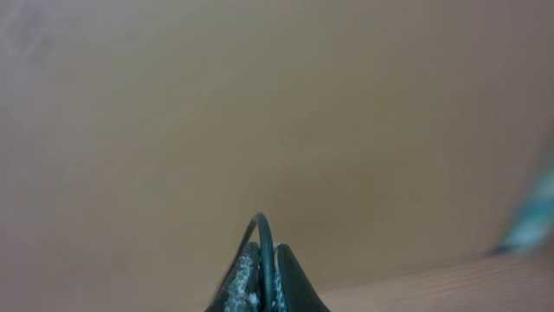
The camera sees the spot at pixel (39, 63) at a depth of 0.282 m.
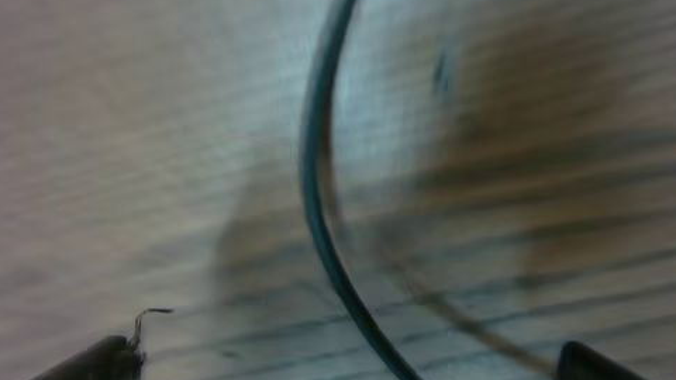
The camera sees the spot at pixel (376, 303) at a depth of 0.114 m.
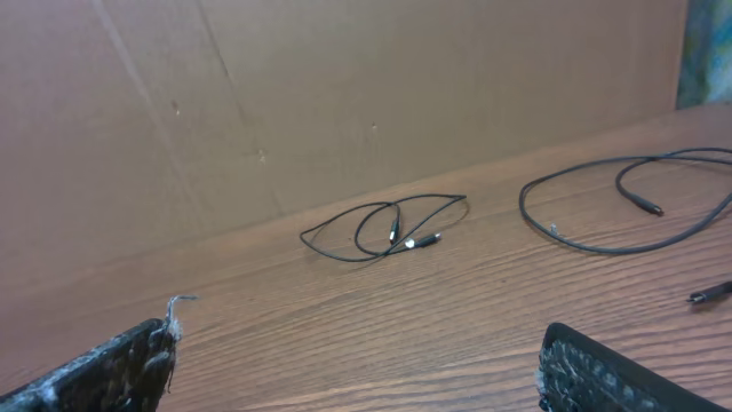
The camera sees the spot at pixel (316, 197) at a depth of 0.646 m.
